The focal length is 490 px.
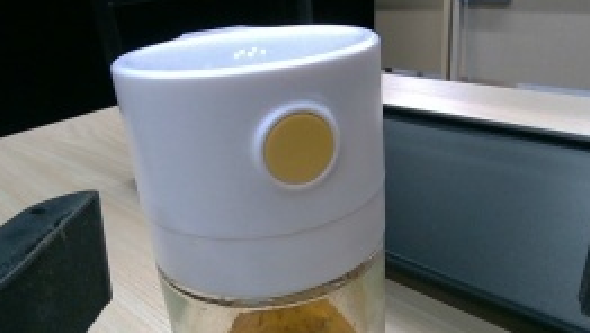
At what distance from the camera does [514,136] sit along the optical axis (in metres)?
0.383

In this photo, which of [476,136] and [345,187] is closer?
[345,187]

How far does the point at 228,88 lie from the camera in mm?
86

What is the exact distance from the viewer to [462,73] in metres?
1.768

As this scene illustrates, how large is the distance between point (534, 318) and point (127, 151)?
1.211 ft

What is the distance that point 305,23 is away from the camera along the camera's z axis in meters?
0.457

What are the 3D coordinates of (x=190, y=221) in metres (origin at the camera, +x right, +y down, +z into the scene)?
(-0.021, 0.011, 0.099)

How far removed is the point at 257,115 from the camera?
88 mm

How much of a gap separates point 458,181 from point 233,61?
0.868 ft

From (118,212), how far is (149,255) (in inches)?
2.68

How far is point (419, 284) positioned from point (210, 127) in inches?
7.08

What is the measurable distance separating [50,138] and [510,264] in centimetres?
46.3

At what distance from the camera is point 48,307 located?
2.91 inches

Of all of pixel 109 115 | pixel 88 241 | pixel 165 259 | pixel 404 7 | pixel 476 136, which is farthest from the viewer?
pixel 404 7

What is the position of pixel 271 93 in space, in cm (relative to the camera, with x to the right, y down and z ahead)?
(-0.4, -1.3, 8.7)

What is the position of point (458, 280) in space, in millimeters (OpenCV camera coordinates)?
(79, 55, 236)

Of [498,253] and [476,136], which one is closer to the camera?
[498,253]

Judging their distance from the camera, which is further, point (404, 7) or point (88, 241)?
point (404, 7)

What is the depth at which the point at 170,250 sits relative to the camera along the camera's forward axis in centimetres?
10.6

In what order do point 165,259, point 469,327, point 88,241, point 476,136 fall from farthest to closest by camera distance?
1. point 476,136
2. point 469,327
3. point 165,259
4. point 88,241

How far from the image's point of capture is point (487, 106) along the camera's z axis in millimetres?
489

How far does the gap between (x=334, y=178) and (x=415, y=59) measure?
1.874 meters

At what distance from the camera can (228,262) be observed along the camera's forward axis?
101 millimetres
